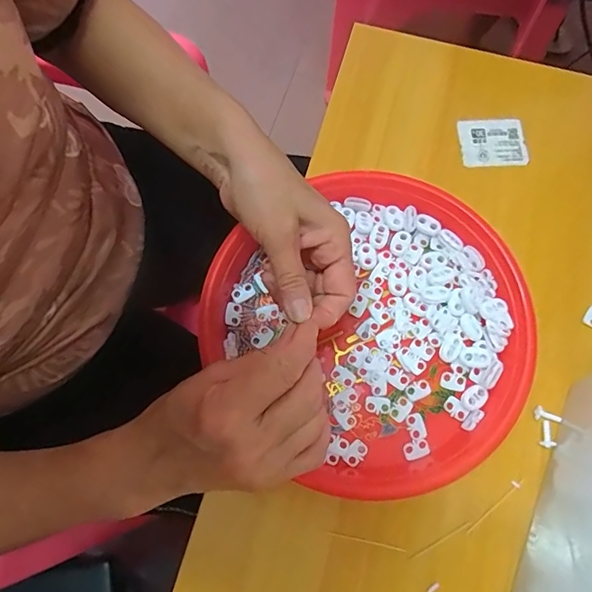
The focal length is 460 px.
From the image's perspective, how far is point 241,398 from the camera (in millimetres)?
231

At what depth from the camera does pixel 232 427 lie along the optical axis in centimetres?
22.4

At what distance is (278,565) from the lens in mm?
310

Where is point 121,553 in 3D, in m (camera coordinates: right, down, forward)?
(-0.197, 0.292, 0.518)

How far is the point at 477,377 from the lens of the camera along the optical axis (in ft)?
1.12

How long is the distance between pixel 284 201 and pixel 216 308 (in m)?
0.12

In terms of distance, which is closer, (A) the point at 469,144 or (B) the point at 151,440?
(B) the point at 151,440

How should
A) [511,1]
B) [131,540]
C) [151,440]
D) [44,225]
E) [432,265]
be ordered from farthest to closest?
[511,1] > [131,540] > [432,265] > [44,225] > [151,440]

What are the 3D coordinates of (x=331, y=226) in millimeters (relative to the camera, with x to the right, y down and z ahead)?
(22, -43, 286)

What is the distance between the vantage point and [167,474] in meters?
0.25

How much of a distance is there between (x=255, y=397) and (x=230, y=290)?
14.7 cm

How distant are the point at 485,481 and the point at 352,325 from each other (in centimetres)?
14.6

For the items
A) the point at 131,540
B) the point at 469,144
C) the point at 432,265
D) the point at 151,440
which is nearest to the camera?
the point at 151,440

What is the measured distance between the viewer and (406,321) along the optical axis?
1.168 ft

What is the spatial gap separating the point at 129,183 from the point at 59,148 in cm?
11.3

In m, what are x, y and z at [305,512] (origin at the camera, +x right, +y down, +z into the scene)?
(0.007, 0.153, 0.325)

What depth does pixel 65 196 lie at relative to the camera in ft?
1.10

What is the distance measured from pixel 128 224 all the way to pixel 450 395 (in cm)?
30.7

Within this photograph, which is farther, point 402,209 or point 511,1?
point 511,1

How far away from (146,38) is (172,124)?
0.07 m

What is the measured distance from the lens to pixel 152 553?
540 mm

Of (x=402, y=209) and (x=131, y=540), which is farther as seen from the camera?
(x=131, y=540)

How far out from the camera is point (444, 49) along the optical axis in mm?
445
